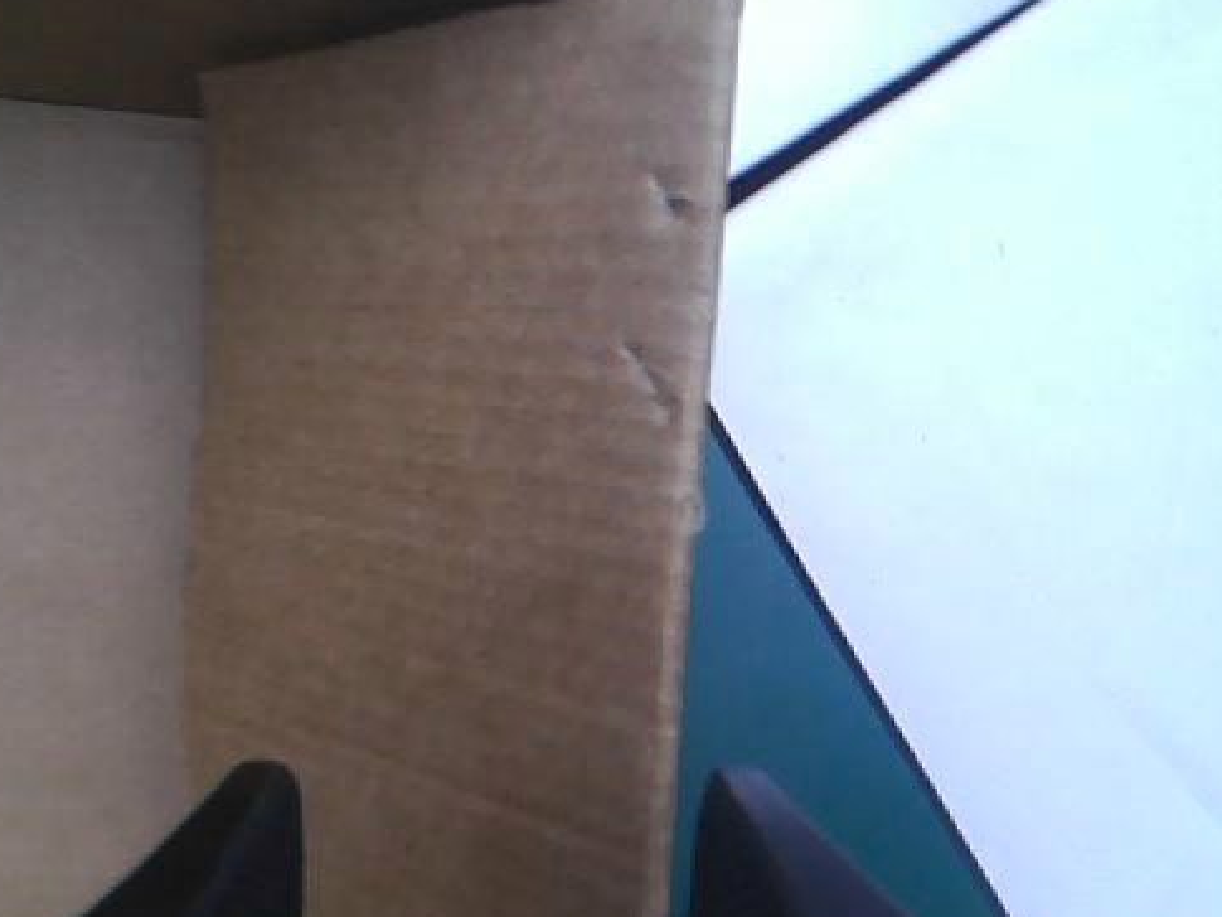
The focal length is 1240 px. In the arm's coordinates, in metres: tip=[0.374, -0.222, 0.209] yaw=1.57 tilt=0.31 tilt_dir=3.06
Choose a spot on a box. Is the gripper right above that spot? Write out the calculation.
Box: pixel (142, 447)
Where the gripper would land: (470, 650)
Gap right in the image ~ -0.065 m
Gap up in the image ~ 0.040 m
Image right, in the arm's axes = (cos(yaw), sin(yaw)) = (cos(1.57), sin(1.57)) = (0.001, 1.000)
Image up, in the arm's axes = (-sin(yaw), cos(yaw)) = (-1.000, 0.001)
Move = gap right * image right + gap up * image up = -0.065 * (0.001, 1.000) + 0.040 * (-1.000, 0.001) = (-0.040, -0.065) m
Goal = tip + move = (0.374, -0.222) + (-0.040, -0.065) = (0.334, -0.287) m
Distance to move = sqrt((-0.040)**2 + (-0.065)**2) = 0.076 m
Lined up (within 0.02 m)? 0.076 >= 0.02, so no
